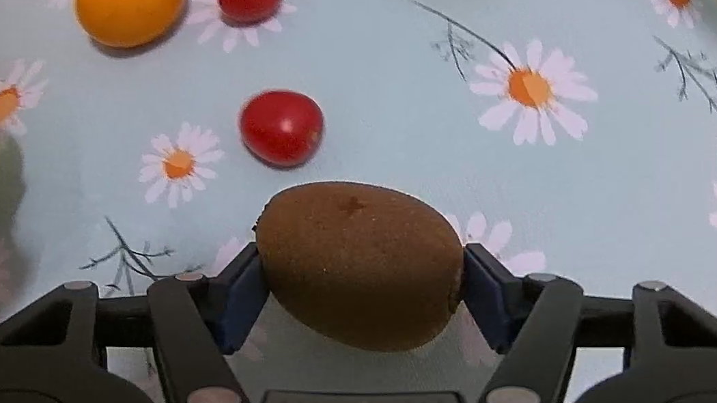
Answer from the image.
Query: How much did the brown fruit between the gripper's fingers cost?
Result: The photo can't tell us what the fruit cost.
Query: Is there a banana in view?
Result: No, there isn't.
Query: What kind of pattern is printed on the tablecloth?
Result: It has a floral pattern of pale daisies with orange centres and dark stems.
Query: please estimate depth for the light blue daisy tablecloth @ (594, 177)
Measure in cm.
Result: It's about 20.0 centimetres away.
